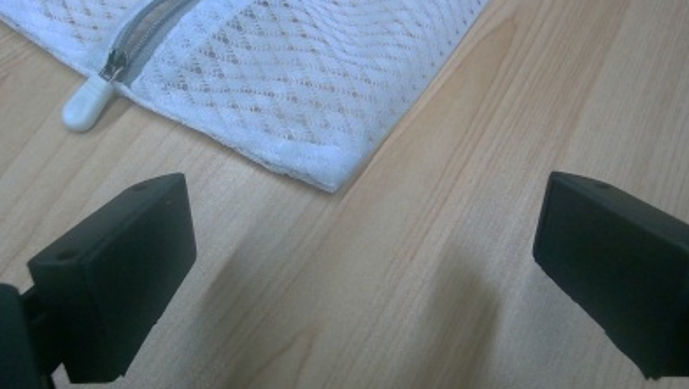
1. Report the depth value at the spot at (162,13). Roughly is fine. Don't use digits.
One hundred twenty-nine millimetres.
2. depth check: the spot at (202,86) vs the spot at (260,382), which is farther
The spot at (202,86).
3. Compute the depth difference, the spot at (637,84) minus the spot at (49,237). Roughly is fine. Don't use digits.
Thirty-nine millimetres.
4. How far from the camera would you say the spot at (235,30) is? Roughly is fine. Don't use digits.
One hundred thirty-one millimetres.
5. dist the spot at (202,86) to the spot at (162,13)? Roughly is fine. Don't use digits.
Thirty millimetres.
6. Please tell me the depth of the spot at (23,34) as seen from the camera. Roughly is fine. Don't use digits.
One hundred thirty-five millimetres.
